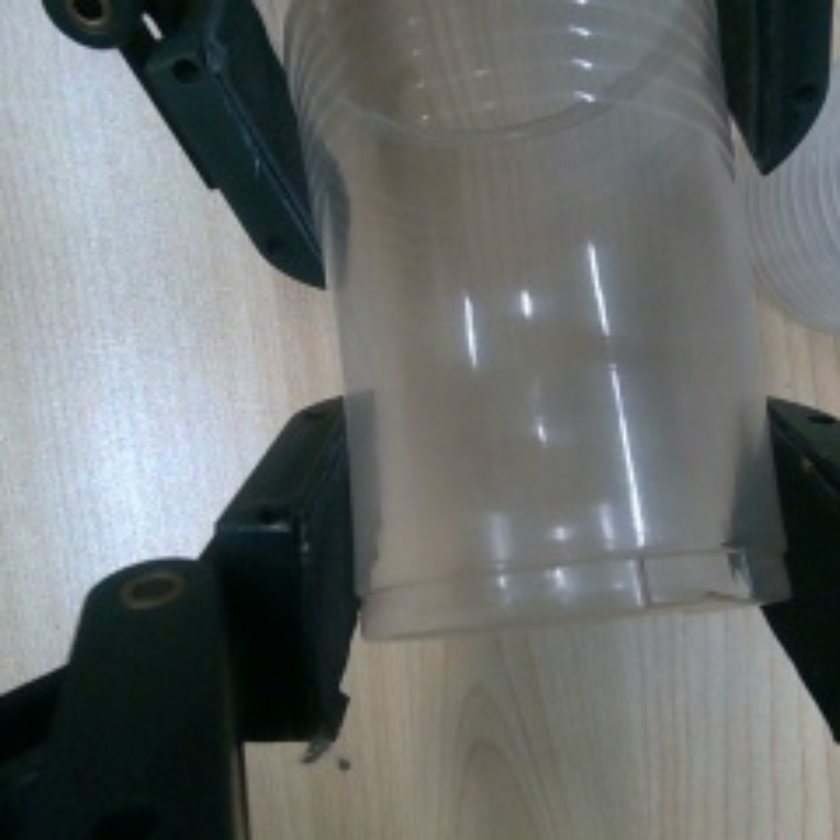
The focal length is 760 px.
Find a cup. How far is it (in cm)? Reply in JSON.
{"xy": [516, 124], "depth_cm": 7.9}
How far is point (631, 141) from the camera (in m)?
0.081
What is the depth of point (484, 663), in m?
0.202
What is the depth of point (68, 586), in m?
0.185
